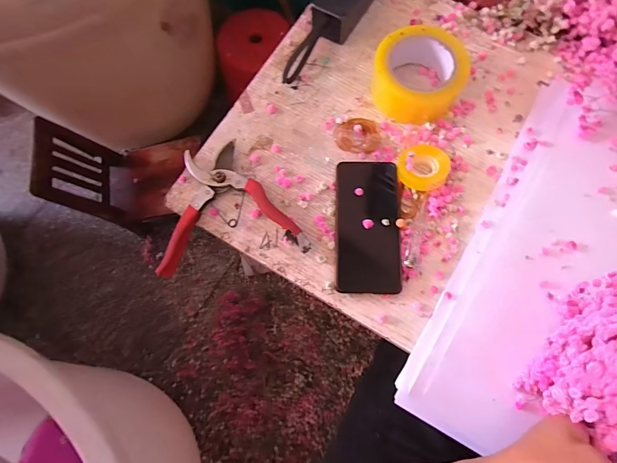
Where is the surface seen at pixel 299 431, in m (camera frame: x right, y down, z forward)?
(-0.024, 0.523, 0.934)

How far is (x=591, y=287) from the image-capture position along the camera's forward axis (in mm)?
371

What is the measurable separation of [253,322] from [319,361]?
0.21 metres

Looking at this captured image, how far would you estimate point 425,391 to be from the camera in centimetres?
37.1

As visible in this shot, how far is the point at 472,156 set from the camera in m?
0.46

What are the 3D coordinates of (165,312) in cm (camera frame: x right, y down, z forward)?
(-41.6, 23.4, 103.6)

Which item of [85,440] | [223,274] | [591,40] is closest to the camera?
[85,440]

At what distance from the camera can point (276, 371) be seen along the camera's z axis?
95.3 cm

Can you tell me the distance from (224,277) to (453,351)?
31.56 inches

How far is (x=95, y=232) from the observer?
3.620 feet

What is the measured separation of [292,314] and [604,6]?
0.85 metres

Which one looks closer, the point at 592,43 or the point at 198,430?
the point at 592,43

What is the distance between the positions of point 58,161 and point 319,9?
70.5 cm

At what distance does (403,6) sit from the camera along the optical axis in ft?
1.76

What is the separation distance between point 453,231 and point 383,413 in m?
0.24

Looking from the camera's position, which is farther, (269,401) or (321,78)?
(269,401)

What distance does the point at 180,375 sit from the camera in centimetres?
97.1

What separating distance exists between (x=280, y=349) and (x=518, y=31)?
0.86m

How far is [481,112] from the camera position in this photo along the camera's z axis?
47.4cm

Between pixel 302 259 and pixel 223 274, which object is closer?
pixel 302 259

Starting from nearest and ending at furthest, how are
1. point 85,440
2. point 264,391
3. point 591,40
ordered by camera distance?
point 85,440 < point 591,40 < point 264,391

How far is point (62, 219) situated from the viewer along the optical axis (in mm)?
1148

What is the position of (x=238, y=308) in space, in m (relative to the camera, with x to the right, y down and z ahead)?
(-0.188, 0.208, 0.963)
